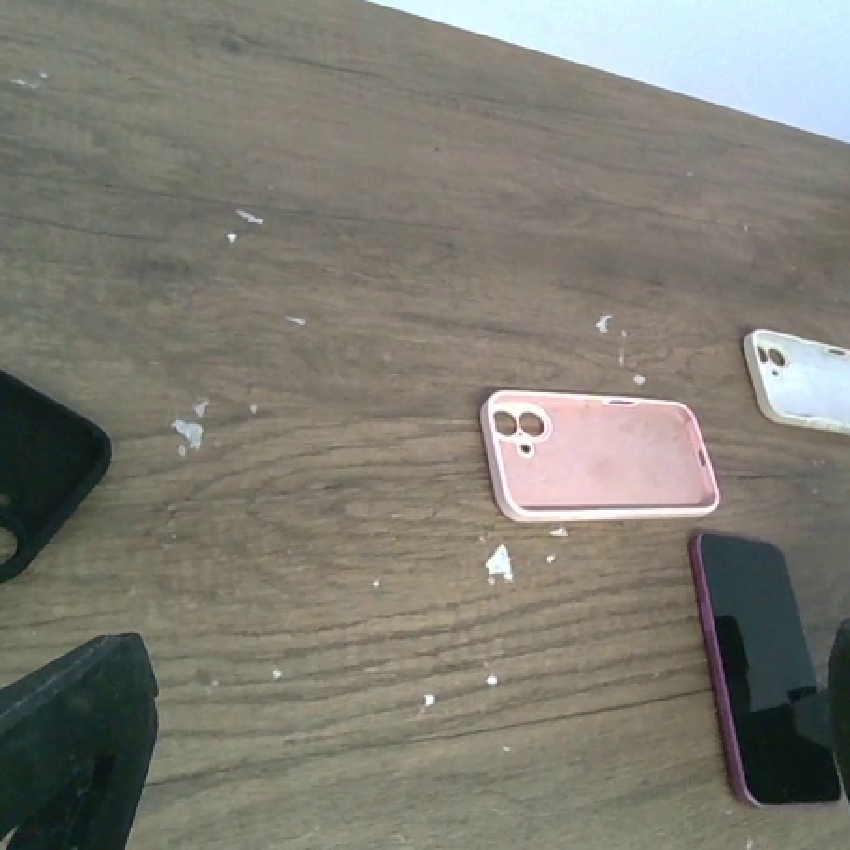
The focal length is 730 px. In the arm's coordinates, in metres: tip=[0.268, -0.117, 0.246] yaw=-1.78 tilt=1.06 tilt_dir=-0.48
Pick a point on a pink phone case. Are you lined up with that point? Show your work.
Pink phone case: pixel (572, 456)
Spot straight below the gripper: (229, 804)
Gap right in the image ≈ 0.161 m
Gap up in the image ≈ 0.184 m
Image right, in the arm's axes = (cos(yaw), sin(yaw)) = (cos(-1.78), sin(-1.78)) = (-0.208, -0.978)
Image up, in the arm's axes = (-sin(yaw), cos(yaw)) = (0.978, -0.208)
Move = gap right × image right + gap up × image up = 0.161 × (-0.208, -0.978) + 0.184 × (0.978, -0.208) = (0.146, -0.196) m
New position = tip + move = (0.268, -0.117) + (0.146, -0.196) = (0.414, -0.313) m
Length of the move = √(0.146² + (-0.196)²) = 0.244 m
Lined up (within 0.02 m)? 0.244 ≥ 0.02, so no
